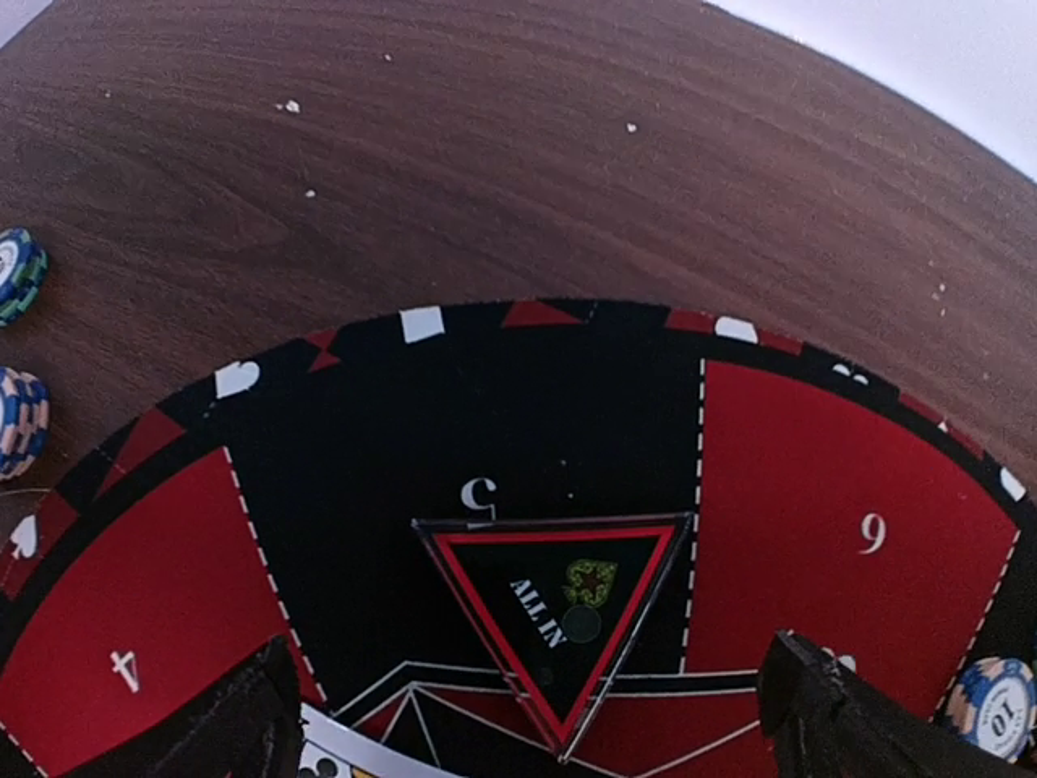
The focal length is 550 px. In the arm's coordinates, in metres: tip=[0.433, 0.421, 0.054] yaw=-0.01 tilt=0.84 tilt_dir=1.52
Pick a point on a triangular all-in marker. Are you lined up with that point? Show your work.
Triangular all-in marker: pixel (556, 592)
Going straight down, the gripper lands at: (529, 665)
Error right in the picture ≈ 0.007 m
Error up in the picture ≈ 0.018 m
Picture right, in the arm's axes = (cos(yaw), sin(yaw)) = (cos(-0.01), sin(-0.01)) = (1.000, -0.010)
Picture up, in the arm's axes = (-sin(yaw), cos(yaw)) = (0.010, 1.000)
Move = error right * picture right + error up * picture up = 0.007 * (1.000, -0.010) + 0.018 * (0.010, 1.000) = (0.007, 0.018) m
New position = tip + move = (0.433, 0.421) + (0.007, 0.018) = (0.440, 0.439) m
Length of the move = sqrt(0.007^2 + 0.018^2) = 0.019 m
Lined up (within 0.02 m)? 0.019 < 0.02, so yes
